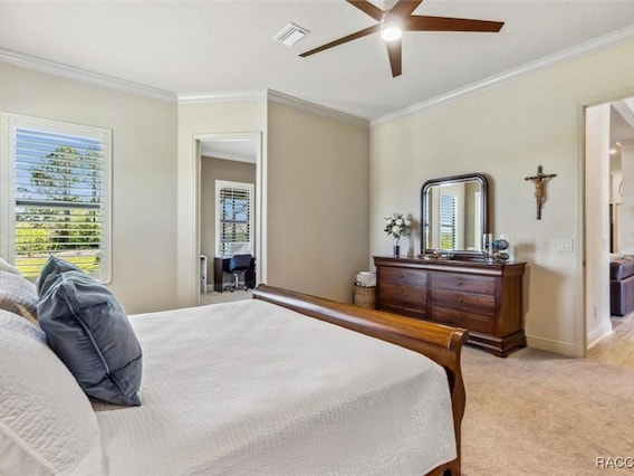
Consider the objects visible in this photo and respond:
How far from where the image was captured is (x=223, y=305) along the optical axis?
7.90ft

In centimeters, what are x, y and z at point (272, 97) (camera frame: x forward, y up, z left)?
(415, 167, 52)

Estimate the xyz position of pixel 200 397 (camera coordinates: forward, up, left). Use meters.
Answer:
(1.12, -0.51, 0.37)

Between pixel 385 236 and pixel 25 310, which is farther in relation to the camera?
pixel 385 236

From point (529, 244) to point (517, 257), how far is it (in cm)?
18

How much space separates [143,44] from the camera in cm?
308

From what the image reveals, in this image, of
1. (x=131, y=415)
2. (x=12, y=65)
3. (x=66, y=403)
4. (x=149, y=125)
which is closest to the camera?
(x=66, y=403)

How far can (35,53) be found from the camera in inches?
127

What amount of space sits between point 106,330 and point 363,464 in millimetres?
916

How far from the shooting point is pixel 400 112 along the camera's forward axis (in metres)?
4.72

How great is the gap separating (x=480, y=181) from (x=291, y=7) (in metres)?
2.61

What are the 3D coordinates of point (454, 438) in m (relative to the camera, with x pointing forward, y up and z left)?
(1.39, -0.81, -0.56)

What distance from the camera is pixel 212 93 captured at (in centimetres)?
412

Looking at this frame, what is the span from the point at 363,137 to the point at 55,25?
364 cm

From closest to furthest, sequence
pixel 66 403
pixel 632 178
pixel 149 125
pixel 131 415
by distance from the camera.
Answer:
pixel 66 403 → pixel 131 415 → pixel 149 125 → pixel 632 178

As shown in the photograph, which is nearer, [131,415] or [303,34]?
[131,415]

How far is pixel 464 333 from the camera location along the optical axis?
4.73 ft

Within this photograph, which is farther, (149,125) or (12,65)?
(149,125)

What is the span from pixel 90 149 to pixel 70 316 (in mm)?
3293

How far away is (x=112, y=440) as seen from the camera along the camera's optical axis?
92 centimetres

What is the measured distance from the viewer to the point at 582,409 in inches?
88.1

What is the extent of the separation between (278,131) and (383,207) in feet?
6.08

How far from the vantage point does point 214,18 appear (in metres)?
2.72
